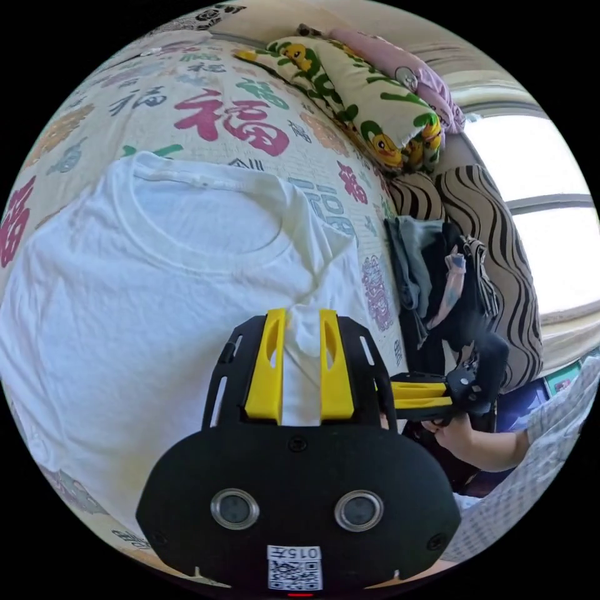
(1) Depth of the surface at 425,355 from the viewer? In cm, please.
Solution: around 43.7 cm
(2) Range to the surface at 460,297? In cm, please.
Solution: around 35.1 cm
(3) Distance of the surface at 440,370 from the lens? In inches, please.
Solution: around 18.3 in
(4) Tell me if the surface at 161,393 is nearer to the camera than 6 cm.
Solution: no
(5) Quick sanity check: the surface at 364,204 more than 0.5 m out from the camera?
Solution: no
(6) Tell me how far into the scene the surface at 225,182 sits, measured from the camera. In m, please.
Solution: around 0.144 m
